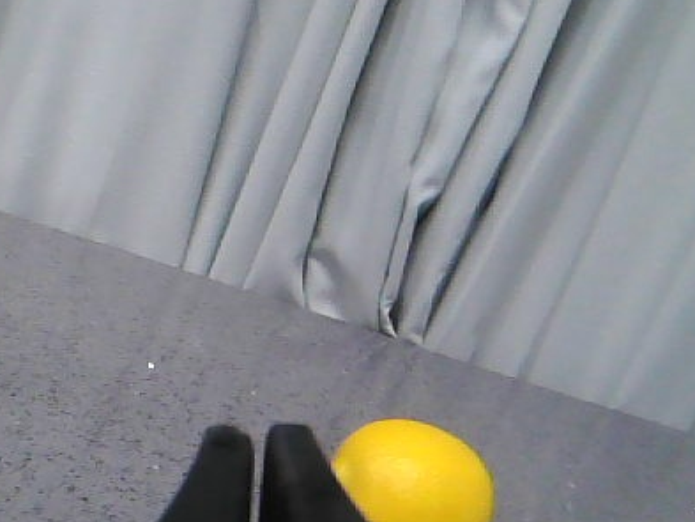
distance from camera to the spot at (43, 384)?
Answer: Approximately 48.2 centimetres.
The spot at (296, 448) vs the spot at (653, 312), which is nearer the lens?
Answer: The spot at (296, 448).
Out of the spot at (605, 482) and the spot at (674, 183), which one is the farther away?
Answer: The spot at (674, 183).
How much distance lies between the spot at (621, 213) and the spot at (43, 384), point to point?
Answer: Approximately 56.7 centimetres.
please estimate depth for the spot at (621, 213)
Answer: Approximately 84.1 centimetres.
